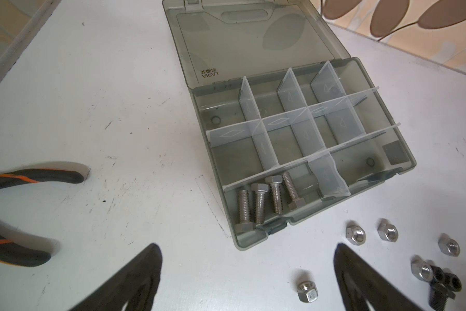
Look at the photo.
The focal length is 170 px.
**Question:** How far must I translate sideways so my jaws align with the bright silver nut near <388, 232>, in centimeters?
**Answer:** Right: 21.9 centimeters

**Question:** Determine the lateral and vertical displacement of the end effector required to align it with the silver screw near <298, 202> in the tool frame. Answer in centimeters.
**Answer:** Right: 6.8 centimeters / down: 7.2 centimeters

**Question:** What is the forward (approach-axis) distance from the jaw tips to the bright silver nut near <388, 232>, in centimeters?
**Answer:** 12.9 centimeters

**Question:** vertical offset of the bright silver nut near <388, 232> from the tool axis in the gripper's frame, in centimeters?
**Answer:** Down: 13.7 centimeters

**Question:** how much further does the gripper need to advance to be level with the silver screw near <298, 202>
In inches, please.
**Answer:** 4.7 inches

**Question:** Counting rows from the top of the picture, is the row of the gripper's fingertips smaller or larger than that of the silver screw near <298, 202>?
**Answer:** Larger

